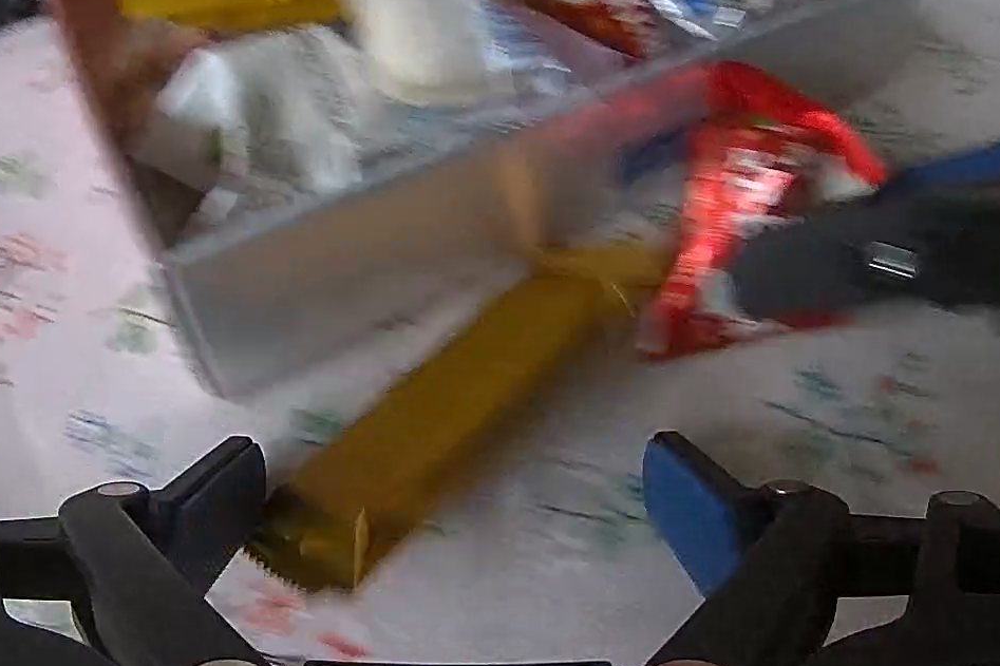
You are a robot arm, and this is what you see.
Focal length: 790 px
- If the photo were a map with north at the top, would the crumpled red packet @ (732, 207) be south of the long gold packet @ (458, 418)?
- no
- Viewing this photo the right way up, on which side of the long gold packet @ (458, 418) does the crumpled red packet @ (732, 207) appear: right or left?
- right
- If you extend the line from the crumpled red packet @ (732, 207) through the long gold packet @ (458, 418) beyond the long gold packet @ (458, 418), does it keep heading right or left horizontally?
- left
- Looking from the bottom of the picture upward, is the crumpled red packet @ (732, 207) seen later than the long gold packet @ (458, 418)?
- yes
